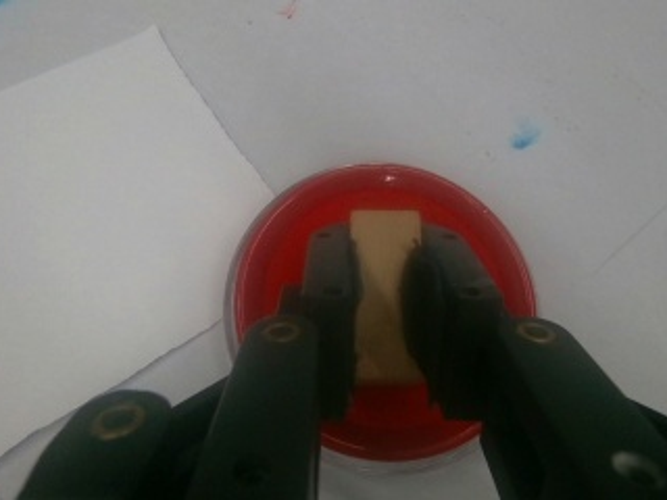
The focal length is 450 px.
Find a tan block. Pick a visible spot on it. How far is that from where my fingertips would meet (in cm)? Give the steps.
Where the fingertips would meet: pixel (380, 284), depth ~ 11.2 cm
Tan block: pixel (384, 267), depth ~ 9.8 cm
Forward = object depth - fingertip depth = 9.8 - 11.2 = -1.4 cm
Right of the fingertips ~ 0.0 cm
Down from the fingertips ~ -0.5 cm
Straight-line distance = sqrt(forward**2 + right**2 + down**2) = sqrt((-1.4)**2 + 0.0**2 + (-0.5)**2) = 1.5 cm
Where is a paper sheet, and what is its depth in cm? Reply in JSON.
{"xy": [61, 228], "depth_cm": 12.7}
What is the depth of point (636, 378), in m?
0.12
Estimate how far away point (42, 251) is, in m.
0.12
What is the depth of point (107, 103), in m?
0.14
